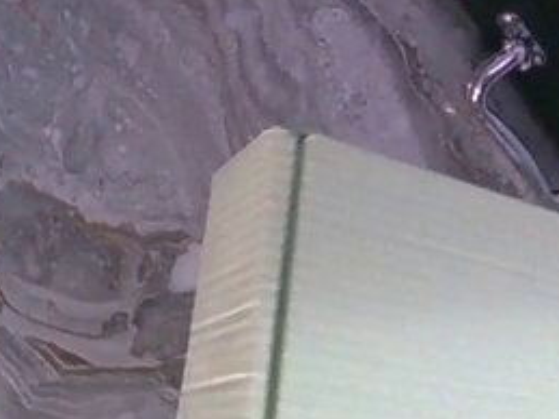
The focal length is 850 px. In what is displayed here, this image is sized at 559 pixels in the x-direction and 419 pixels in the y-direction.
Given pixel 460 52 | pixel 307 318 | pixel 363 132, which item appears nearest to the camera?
pixel 307 318

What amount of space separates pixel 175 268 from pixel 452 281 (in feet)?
0.356

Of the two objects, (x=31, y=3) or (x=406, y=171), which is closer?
(x=406, y=171)

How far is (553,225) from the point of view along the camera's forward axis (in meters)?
0.224

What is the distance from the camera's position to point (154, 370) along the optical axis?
27.4cm

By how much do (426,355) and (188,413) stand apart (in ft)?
0.179

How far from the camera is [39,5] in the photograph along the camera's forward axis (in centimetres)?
25.8

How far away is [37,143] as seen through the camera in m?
0.254

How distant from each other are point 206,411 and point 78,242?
0.091 metres

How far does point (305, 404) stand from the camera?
180 millimetres

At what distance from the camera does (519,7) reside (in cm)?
37.6

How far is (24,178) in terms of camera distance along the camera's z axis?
251 millimetres

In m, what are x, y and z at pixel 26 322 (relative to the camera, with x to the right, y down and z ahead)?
(-0.069, 0.031, 0.248)

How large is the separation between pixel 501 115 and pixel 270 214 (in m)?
0.270

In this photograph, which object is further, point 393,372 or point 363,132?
point 363,132

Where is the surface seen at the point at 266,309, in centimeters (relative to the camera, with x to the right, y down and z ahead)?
(-0.2, 2.1, 18.0)

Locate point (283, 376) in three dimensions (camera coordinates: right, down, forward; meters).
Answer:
(0.001, 0.034, 0.179)

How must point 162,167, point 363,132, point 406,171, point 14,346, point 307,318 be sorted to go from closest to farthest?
point 307,318, point 406,171, point 14,346, point 162,167, point 363,132

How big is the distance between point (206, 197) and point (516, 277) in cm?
11.8

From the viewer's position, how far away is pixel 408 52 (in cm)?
37.7

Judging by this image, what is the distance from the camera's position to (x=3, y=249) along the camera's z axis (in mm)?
245

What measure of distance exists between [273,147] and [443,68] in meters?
0.226
